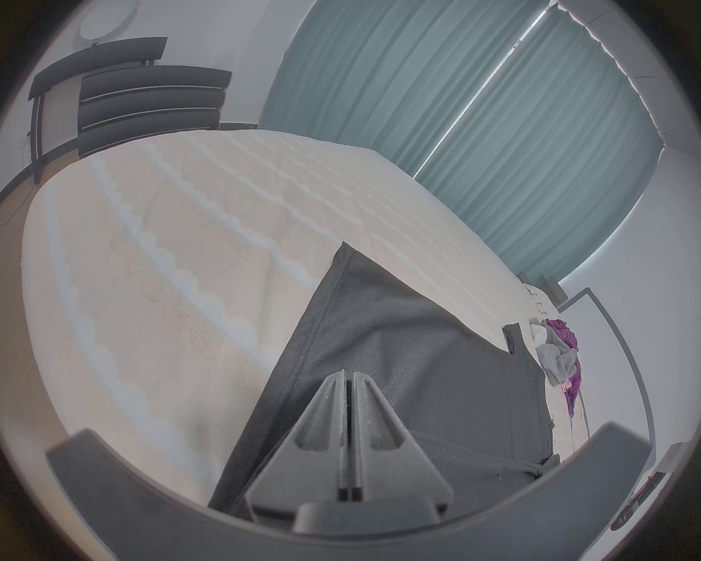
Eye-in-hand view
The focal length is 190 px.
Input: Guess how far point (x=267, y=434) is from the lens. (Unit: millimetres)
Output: approx. 83 mm
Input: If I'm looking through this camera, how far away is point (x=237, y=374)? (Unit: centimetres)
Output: approx. 9.7 cm
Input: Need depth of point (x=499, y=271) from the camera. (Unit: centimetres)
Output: approx. 75.0 cm
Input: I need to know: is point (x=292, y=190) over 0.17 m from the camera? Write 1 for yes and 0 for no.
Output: 1
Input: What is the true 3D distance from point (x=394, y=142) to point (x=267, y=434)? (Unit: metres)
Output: approx. 1.716 m
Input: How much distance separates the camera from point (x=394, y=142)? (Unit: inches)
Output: approx. 50.0 in
